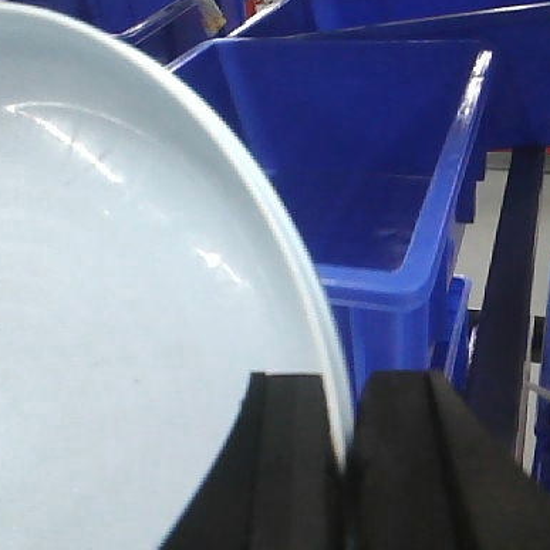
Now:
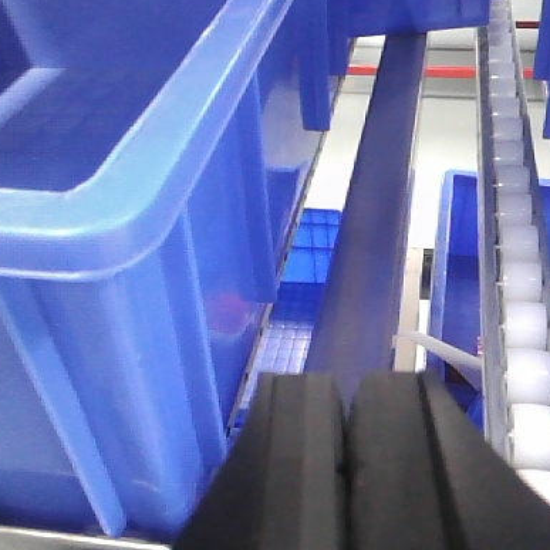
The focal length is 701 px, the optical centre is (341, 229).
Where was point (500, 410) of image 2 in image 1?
out of view
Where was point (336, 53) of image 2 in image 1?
[479, 165]
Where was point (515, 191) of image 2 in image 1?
out of view
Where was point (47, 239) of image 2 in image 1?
[387, 294]
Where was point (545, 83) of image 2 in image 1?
out of view
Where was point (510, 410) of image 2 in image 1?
out of view
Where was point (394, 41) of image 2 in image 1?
[519, 154]
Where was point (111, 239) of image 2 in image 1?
[412, 295]
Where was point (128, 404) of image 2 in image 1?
hidden
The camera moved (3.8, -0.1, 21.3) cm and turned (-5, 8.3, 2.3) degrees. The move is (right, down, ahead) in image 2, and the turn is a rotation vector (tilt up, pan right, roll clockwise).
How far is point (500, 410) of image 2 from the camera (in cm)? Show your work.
In image 1: out of view, so can't triangulate
Depth by eye: about 34.3 cm
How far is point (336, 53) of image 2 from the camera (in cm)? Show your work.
In image 1: (479, 165)
Lens distortion: small
Without the rotation = (479, 165) rotated by (5, -8.3, -2.3) degrees = (373, 101)
Parallax in y = 101 - 53 = 48 px
Pixels from centre = 101 - 229 = -128 px
Depth = (focal length * move down - pixels from centre * move ahead) / parallax = (701 * (-0.1) - (-128) * 21.3) / 48 = (-70.1 - (-2726.4)) / 48 = 2656.3 / 48 = 55.3 cm
